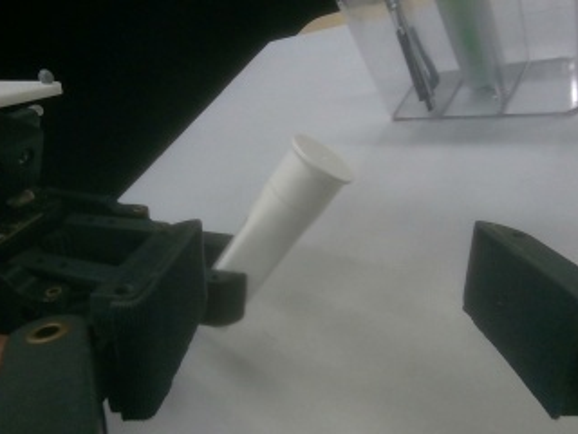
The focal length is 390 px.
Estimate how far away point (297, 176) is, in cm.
13.9
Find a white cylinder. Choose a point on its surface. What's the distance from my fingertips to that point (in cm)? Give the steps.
Where the fingertips would meet: at (330, 240), depth ≈ 11.2 cm
White cylinder: at (311, 176), depth ≈ 13.7 cm
Forward = object depth - fingertip depth = 13.7 - 11.2 = 2.5 cm
Right of the fingertips ≈ -0.5 cm
Down from the fingertips ≈ -2.1 cm
Straight-line distance = sqrt(forward^2 + right^2 + down^2) = sqrt(2.5^2 + (-0.5)^2 + (-2.1)^2) = 3.3 cm
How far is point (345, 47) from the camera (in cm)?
44.9
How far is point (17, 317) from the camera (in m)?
0.138
